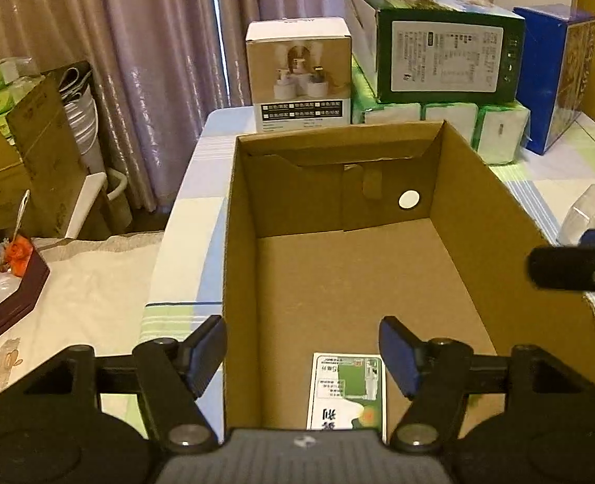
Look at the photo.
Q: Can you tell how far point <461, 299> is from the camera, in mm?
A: 355
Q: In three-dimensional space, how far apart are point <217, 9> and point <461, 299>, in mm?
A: 1342
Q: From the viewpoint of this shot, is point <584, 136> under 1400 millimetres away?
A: Yes
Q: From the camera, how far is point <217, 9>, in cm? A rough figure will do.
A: 123
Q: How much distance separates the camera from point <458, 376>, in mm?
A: 80
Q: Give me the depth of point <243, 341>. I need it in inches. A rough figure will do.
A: 10
